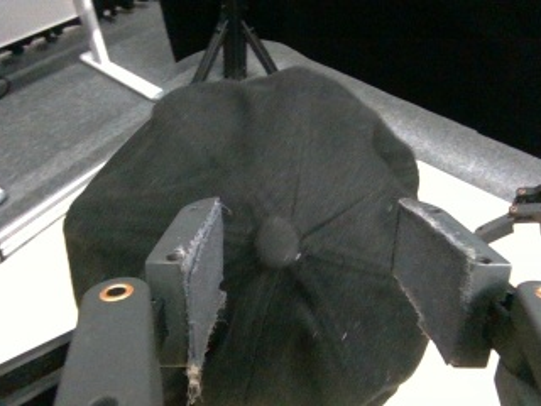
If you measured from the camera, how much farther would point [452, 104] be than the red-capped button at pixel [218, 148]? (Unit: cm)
Not found
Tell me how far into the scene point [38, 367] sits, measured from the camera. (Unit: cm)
6 centimetres
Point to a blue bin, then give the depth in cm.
Can't see any blue bin
